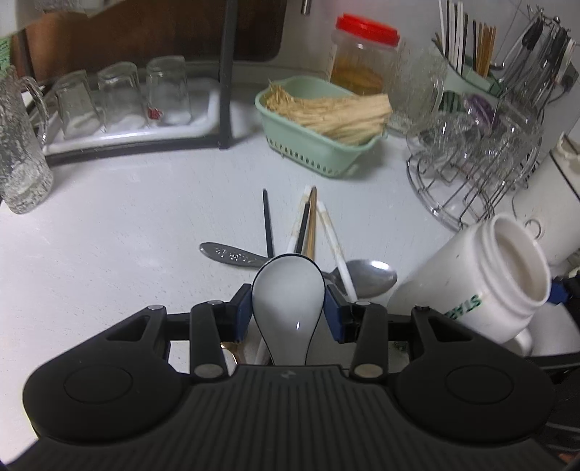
For the point at (207,75) versus the point at (343,258), the deeper object is the point at (207,75).
The segment joining the point at (137,28) and the point at (107,91) has a length of 88 mm.
The image puts the point at (137,28) at a depth of 223 mm.
The camera depth at the point at (131,233) is 219 mm.
The point at (107,91) lies at roughly 241 mm from the camera.
The point at (351,120) lies at roughly 270 mm from the camera.
Seen from the camera, the point at (190,26) lies at a depth of 240 mm.
